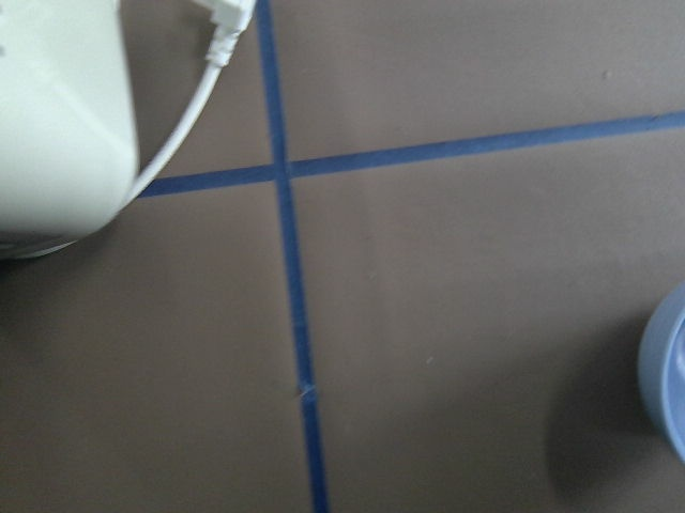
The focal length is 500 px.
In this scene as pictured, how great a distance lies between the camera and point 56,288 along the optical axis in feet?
0.922

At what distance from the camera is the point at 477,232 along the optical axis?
29.6 cm

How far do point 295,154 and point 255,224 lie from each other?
48 mm

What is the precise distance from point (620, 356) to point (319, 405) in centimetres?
18.7

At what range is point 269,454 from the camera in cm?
28.8

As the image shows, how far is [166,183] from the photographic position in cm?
28.6

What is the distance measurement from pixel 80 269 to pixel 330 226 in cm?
14.4

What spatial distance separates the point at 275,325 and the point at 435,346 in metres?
0.095

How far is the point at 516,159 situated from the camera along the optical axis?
0.299 metres

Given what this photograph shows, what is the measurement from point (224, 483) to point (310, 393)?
0.071 m

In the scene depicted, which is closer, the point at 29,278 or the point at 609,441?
the point at 29,278

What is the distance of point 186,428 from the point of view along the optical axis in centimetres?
28.5

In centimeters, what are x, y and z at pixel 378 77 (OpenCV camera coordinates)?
(2.1, -10.7, 29.3)

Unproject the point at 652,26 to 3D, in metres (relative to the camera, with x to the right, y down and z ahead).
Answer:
(0.190, -0.143, 0.303)

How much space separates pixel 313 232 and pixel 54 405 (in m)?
0.175

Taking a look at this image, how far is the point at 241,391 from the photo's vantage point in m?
0.287

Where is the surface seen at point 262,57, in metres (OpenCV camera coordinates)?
(-0.047, -0.118, 0.291)

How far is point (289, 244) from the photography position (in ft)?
0.949

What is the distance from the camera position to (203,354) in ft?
0.935

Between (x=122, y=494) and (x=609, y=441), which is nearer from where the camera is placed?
(x=122, y=494)

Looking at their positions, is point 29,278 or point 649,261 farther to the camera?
point 649,261
